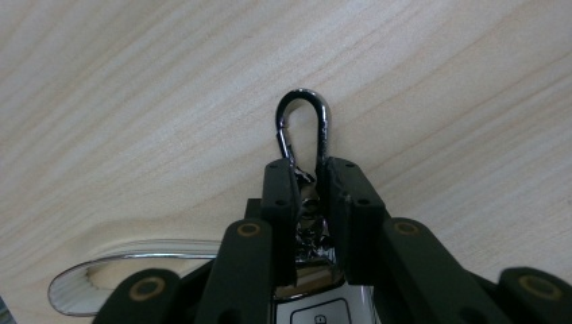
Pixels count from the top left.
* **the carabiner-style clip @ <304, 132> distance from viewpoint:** 11.6 centimeters.
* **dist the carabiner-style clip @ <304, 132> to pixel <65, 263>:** 11.9 centimeters.
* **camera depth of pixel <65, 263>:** 12.7 centimeters.
